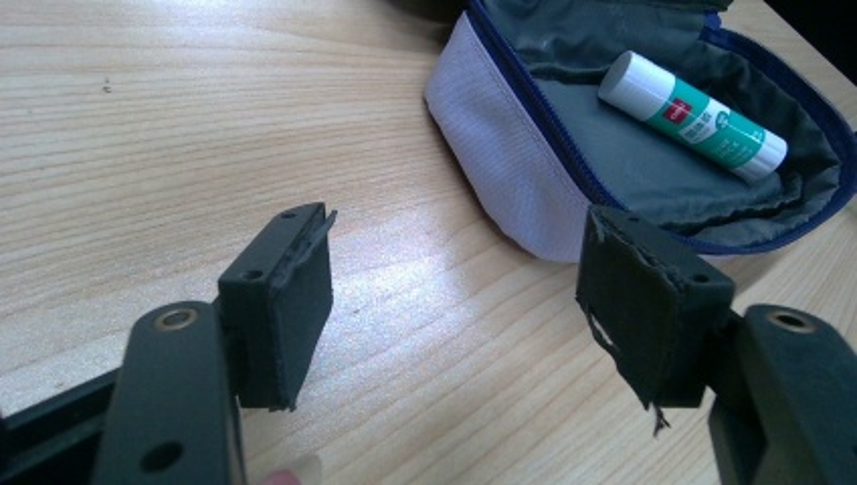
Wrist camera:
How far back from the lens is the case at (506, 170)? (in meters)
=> 0.147 meters.
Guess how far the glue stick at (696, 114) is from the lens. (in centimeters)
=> 21.5 centimeters.
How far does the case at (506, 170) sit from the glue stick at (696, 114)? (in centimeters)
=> 13.2 centimeters.
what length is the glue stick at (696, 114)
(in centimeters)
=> 10.1 centimeters.
